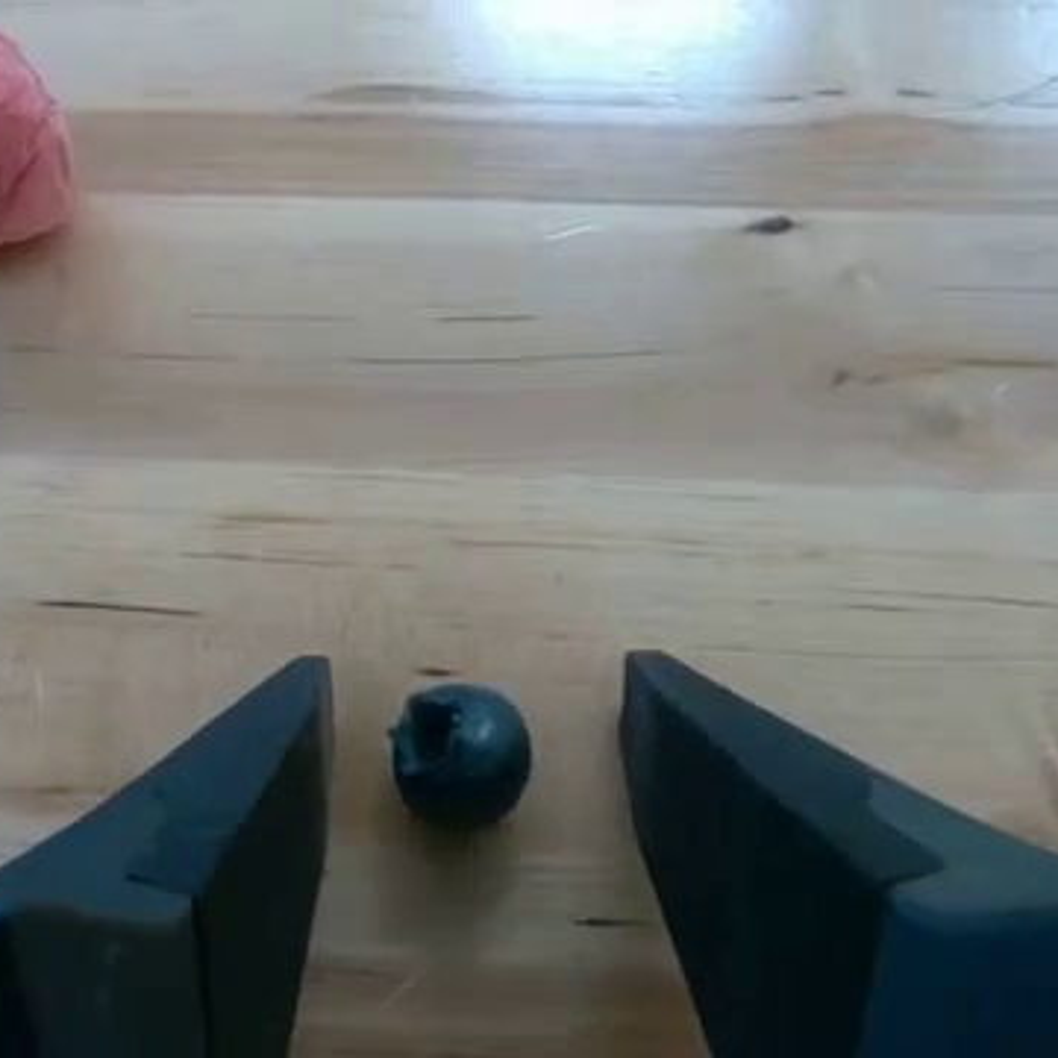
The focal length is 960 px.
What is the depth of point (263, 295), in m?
0.134
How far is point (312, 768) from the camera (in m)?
0.090
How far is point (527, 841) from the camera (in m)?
0.105
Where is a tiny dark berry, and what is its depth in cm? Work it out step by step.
Position in the image: (462, 753)
Edge pixels: (459, 683), (459, 827)
Apparent span = 827 - 683 = 144 px
Real span ~ 1.5 cm
Depth = focal length * real span / apparent span = 960 * 1.5 / 144 = 10.0 cm
